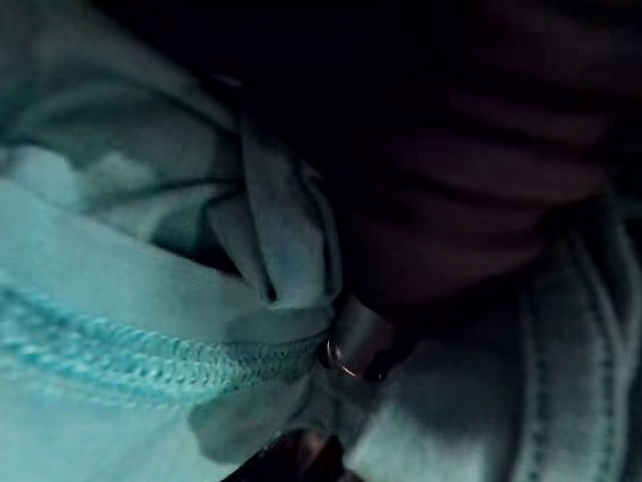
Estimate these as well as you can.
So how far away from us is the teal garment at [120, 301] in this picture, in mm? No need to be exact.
60 millimetres.
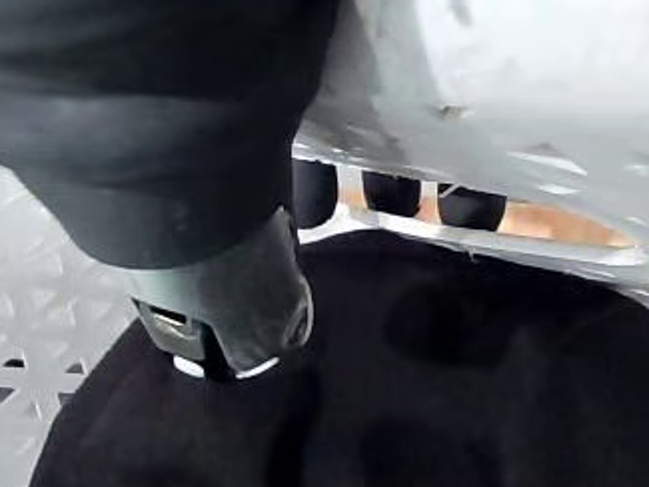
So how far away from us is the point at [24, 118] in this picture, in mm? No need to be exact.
62 millimetres.
